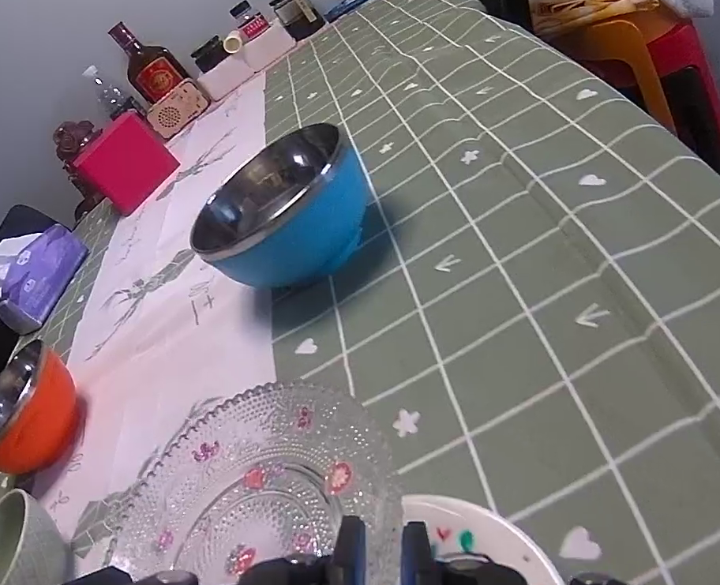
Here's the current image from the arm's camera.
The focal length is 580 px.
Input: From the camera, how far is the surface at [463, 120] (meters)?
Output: That's 0.457 m.
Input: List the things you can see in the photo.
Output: There is a blue bowl, an orange bowl, a clear patterned plate, a white plate, part of a pale bowl or cup, a purple tissue pack, a bright pink box, bottles, jars and stacked stools.
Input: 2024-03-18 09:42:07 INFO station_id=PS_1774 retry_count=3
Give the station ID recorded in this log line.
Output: The station ID is PS_1774.
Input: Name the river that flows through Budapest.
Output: The Danube flows through Budapest.
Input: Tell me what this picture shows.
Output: A gripper's view of a table with bowls and plates in the foreground and bottles, jars and boxes lined up along the wall behind them.
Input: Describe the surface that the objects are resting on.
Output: They are on a table covered with a green cloth that has a white grid and small white hearts, flowers and arrows.
